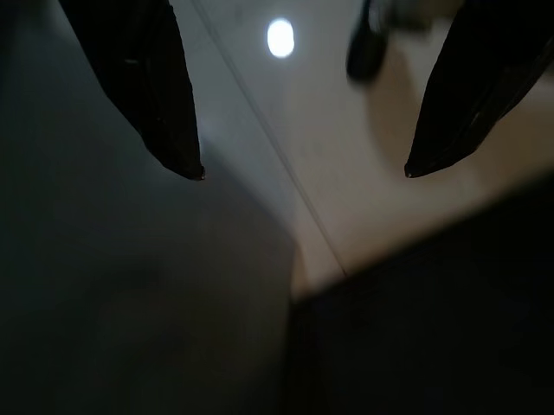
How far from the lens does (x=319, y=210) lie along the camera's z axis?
29.16 inches

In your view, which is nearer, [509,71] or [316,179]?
[509,71]

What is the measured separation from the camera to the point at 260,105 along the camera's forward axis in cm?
67.6

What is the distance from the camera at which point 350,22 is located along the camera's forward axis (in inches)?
24.35

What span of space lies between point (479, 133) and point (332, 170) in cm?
64.0

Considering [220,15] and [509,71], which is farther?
[220,15]

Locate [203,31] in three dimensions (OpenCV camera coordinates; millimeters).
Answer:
(-140, -346, 647)

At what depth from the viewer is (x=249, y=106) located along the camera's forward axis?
679mm

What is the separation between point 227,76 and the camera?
67.2 cm

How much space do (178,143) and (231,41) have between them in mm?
646

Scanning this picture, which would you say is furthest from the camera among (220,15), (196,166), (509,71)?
(220,15)

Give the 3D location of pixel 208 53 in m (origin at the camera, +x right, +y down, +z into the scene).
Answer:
(-0.134, -0.311, 0.661)

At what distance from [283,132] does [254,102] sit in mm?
83

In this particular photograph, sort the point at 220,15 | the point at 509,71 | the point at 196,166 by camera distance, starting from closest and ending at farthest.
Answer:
the point at 509,71 → the point at 196,166 → the point at 220,15

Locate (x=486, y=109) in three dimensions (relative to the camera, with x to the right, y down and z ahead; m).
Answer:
(0.047, -0.023, 0.076)

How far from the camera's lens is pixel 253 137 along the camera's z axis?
0.691 meters

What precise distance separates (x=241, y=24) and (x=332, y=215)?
420 millimetres

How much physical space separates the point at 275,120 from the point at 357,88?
16.8cm

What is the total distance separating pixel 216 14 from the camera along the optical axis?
2.092 ft

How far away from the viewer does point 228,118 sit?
2.229 feet

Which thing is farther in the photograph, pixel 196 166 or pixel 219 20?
pixel 219 20

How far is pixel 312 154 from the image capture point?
70.7 centimetres

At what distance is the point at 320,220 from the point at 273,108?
25.3 centimetres
